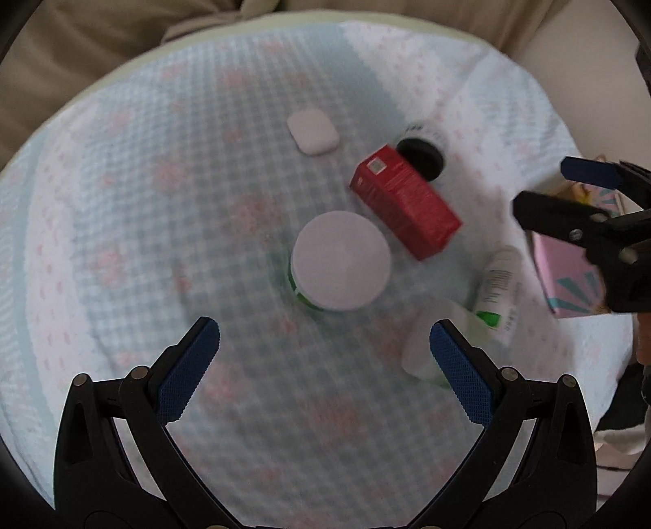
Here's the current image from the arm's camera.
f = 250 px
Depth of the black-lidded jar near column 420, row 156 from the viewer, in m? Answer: 0.223 m
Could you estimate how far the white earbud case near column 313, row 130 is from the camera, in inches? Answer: 10.2 in
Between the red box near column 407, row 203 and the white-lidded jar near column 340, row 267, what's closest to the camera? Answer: The white-lidded jar
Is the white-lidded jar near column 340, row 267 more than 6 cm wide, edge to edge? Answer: Yes
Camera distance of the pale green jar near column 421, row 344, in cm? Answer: 19.6 cm
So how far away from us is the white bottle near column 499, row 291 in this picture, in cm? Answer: 19.7 cm
